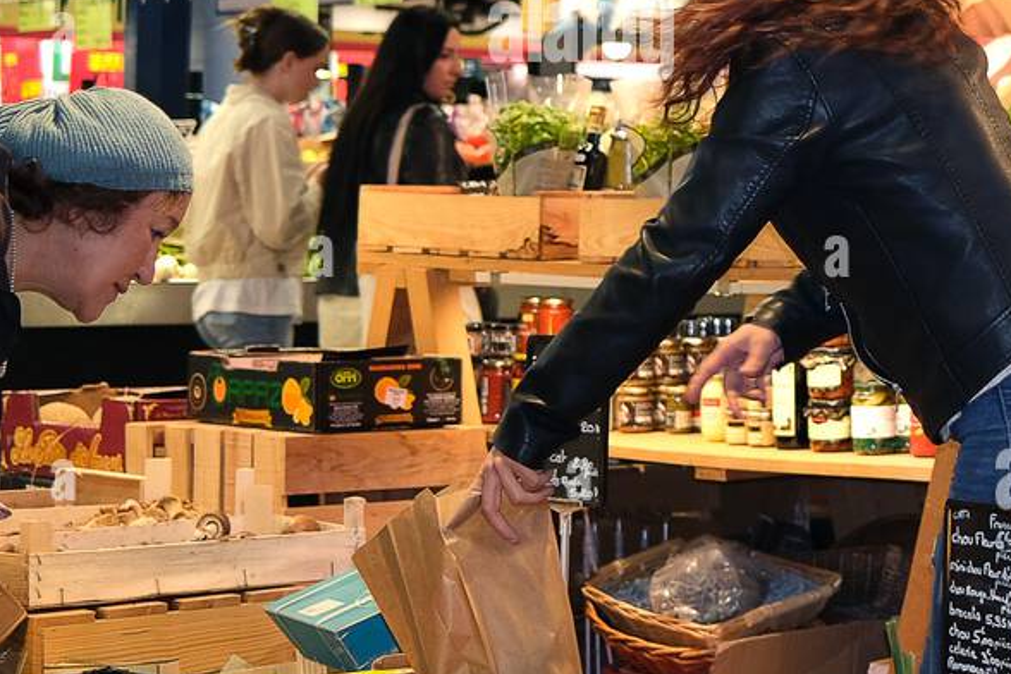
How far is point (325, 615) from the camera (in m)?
3.864
